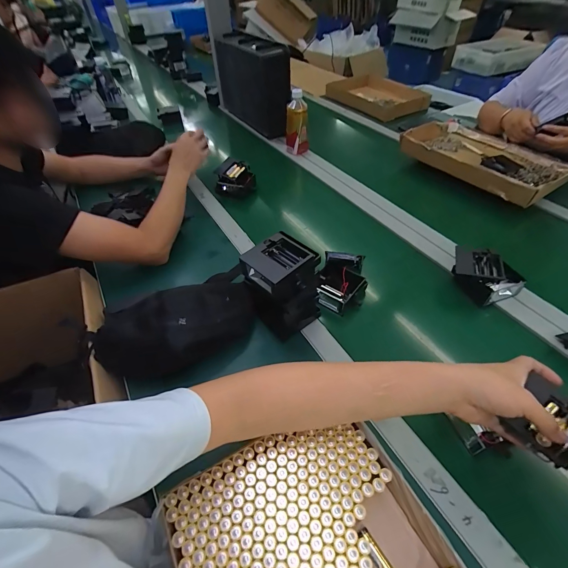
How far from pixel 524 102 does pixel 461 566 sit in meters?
1.290

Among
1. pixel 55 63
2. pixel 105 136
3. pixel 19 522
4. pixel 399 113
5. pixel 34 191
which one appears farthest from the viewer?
pixel 399 113

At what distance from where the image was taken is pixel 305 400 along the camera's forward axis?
13.48 inches

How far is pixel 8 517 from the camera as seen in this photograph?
7.35 inches

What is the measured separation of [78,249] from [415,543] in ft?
2.476

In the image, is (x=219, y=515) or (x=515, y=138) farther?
(x=515, y=138)

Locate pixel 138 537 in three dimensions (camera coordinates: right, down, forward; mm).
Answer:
(-146, 253, 309)

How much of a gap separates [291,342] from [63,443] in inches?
14.86

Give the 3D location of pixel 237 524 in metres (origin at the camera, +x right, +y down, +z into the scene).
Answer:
(-0.051, 0.264, 0.340)

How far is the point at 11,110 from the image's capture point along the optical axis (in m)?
0.644

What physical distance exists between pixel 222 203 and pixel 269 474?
748 millimetres

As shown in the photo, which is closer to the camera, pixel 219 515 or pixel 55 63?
pixel 219 515

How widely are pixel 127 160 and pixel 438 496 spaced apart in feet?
3.697

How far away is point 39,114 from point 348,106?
1.221 m

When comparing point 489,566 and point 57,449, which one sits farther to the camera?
point 489,566

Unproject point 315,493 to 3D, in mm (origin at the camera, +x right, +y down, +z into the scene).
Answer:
(36, 240, 354)

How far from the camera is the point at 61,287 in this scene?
0.638 meters

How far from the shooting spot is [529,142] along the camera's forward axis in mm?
945

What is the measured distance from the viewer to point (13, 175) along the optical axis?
65.4 cm

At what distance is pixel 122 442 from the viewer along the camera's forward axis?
0.831 ft

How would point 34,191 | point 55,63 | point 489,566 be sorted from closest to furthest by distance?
point 489,566 < point 34,191 < point 55,63

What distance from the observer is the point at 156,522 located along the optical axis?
13.65 inches

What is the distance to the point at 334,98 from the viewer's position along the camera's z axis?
1445 mm
